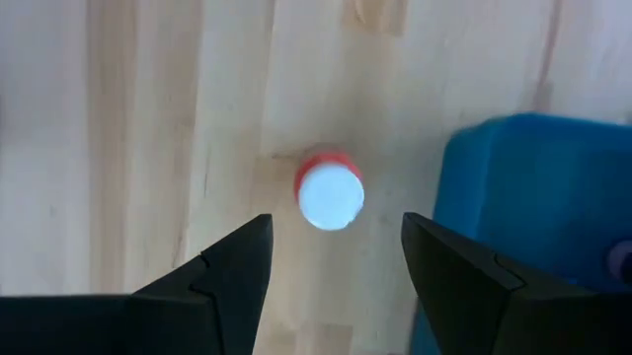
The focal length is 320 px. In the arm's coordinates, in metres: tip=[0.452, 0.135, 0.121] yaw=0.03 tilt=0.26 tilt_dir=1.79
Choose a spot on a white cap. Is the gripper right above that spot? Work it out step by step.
White cap: at (330, 190)
Spot straight below the gripper: (343, 215)
Error right in the image ≈ -0.006 m
Error up in the image ≈ 0.010 m
Image right, in the arm's axes = (cos(yaw), sin(yaw)) = (cos(0.03), sin(0.03)) = (1.000, 0.030)
Image up, in the arm's axes = (-sin(yaw), cos(yaw)) = (-0.030, 1.000)
Move = error right * image right + error up * image up = -0.006 * (1.000, 0.030) + 0.010 * (-0.030, 1.000) = (-0.006, 0.010) m
Goal = tip + move = (0.452, 0.135) + (-0.006, 0.010) = (0.446, 0.145) m
Length of the move = sqrt((-0.006)^2 + 0.010^2) = 0.012 m
Lined up (within 0.02 m)? 0.012 < 0.02, so yes
